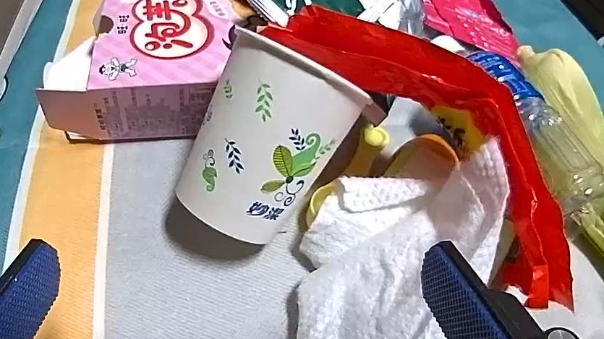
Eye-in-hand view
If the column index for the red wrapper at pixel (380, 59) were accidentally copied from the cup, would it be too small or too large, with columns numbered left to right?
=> too small
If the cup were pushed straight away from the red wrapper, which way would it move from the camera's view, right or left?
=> left
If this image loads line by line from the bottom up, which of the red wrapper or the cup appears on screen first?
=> the cup
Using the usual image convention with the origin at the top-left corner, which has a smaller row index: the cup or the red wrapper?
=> the red wrapper
